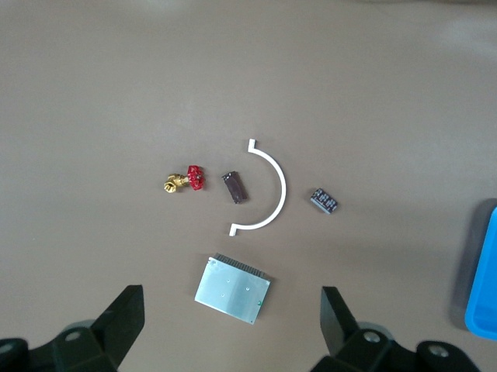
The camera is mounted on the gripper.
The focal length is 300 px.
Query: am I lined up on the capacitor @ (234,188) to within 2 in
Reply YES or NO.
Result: YES
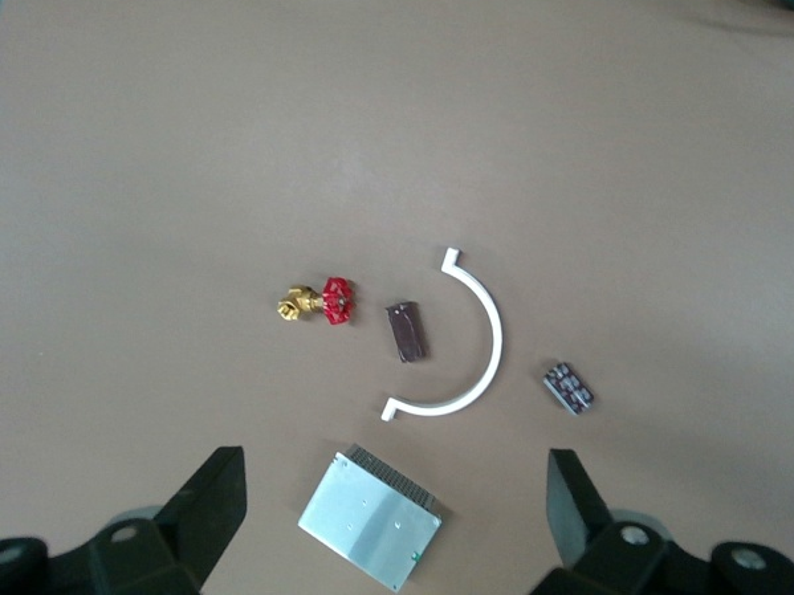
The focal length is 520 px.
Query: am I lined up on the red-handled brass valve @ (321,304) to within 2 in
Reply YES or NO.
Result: NO
